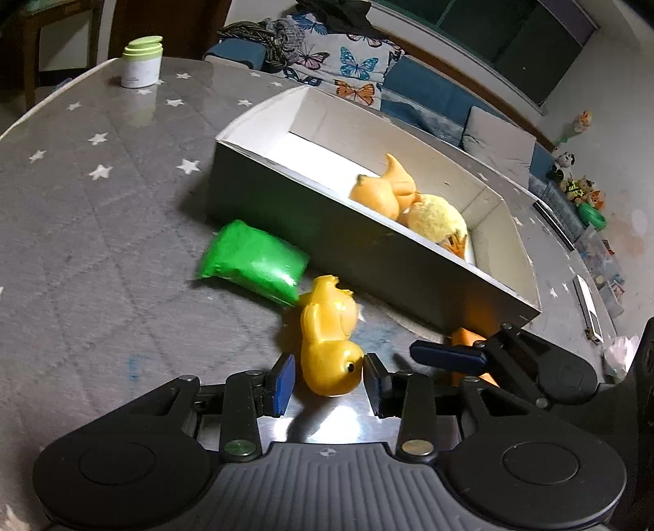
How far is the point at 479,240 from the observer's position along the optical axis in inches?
13.66

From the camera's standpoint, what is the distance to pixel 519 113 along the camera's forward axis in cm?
196.3

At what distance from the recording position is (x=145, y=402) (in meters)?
0.07

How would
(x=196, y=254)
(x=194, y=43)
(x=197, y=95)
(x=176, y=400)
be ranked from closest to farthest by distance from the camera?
1. (x=176, y=400)
2. (x=196, y=254)
3. (x=197, y=95)
4. (x=194, y=43)

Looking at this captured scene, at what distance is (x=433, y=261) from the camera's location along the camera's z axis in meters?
0.19

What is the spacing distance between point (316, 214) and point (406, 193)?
0.12m

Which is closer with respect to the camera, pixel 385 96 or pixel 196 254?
pixel 196 254

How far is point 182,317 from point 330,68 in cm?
155.1

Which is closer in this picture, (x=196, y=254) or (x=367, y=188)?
(x=196, y=254)

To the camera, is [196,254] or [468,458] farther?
[196,254]

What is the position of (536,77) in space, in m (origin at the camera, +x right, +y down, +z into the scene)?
(2.023, -2.045, 1.896)

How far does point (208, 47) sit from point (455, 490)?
235.9 cm

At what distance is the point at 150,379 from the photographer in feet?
0.47

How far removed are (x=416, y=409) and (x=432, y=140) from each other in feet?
2.02

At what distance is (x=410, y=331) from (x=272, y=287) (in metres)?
0.12

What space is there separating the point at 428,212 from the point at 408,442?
9.13 inches

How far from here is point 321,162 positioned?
1.056ft

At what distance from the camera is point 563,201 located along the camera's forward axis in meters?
1.76

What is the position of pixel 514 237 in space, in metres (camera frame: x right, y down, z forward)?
(0.201, -0.054, 0.285)

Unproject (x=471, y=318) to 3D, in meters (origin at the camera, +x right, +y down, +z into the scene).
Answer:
(0.116, 0.026, 0.229)

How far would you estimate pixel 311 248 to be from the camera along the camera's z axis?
218 millimetres

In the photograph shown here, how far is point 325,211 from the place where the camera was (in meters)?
0.19

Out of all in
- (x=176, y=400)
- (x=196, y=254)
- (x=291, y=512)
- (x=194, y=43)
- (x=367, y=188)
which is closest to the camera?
(x=291, y=512)
